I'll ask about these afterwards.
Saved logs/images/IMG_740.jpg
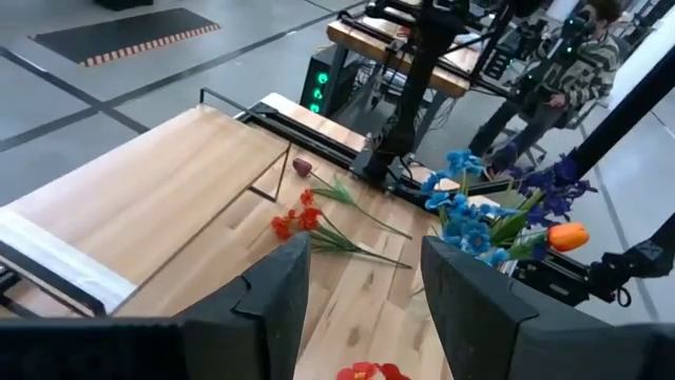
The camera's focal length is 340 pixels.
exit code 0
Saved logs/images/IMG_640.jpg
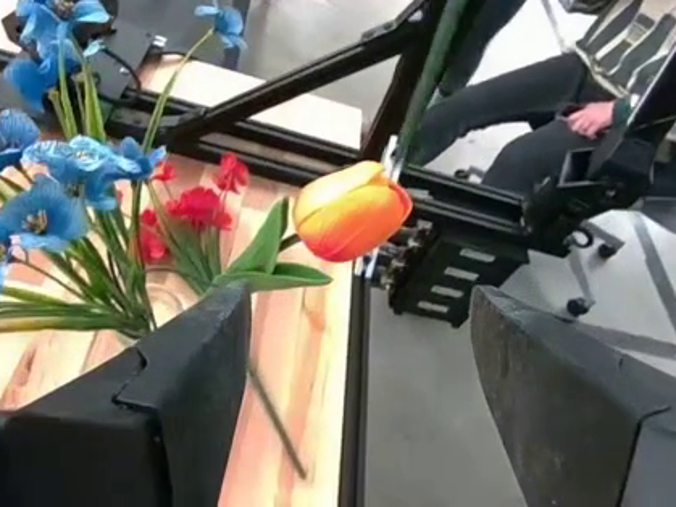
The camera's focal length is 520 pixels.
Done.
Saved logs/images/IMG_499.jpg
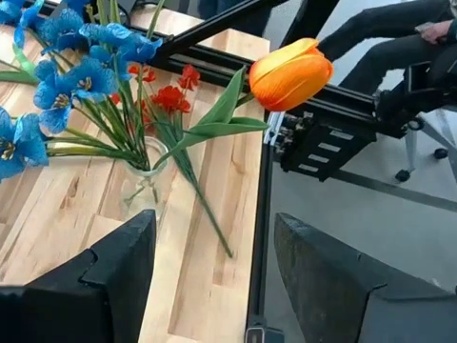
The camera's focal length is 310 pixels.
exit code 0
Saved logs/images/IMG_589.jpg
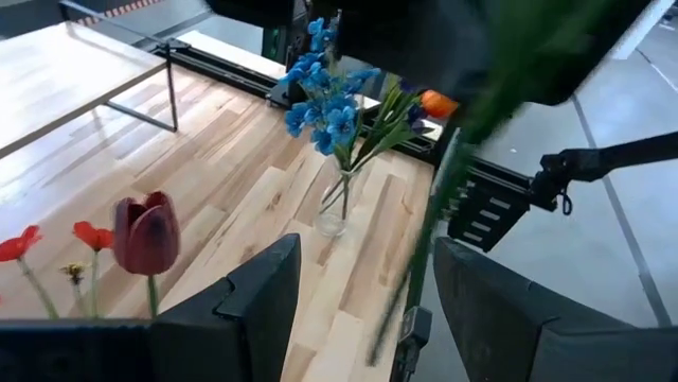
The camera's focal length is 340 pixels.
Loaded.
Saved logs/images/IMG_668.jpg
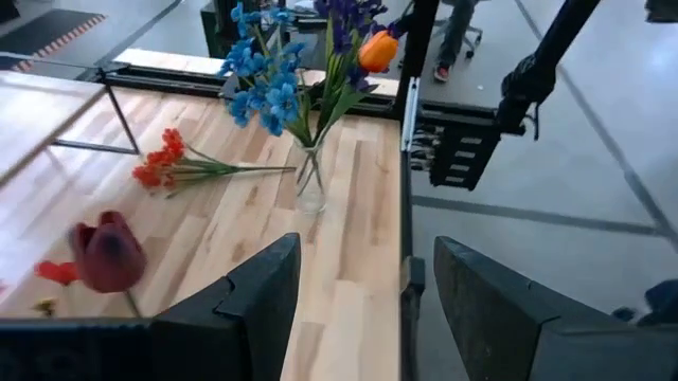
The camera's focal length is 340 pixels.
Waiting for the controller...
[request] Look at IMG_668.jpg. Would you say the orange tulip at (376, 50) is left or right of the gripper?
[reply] right
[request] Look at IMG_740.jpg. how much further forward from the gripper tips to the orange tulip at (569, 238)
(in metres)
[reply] 0.288
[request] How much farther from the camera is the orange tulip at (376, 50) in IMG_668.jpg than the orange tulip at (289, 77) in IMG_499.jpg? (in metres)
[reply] 0.209
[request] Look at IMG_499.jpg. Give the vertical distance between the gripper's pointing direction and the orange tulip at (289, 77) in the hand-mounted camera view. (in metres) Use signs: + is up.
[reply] 0.047
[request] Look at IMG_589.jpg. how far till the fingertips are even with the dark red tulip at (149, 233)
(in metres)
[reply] 0.067
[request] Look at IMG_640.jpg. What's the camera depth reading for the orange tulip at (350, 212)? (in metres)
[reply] 0.195
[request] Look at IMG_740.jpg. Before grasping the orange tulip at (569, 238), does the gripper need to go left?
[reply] no
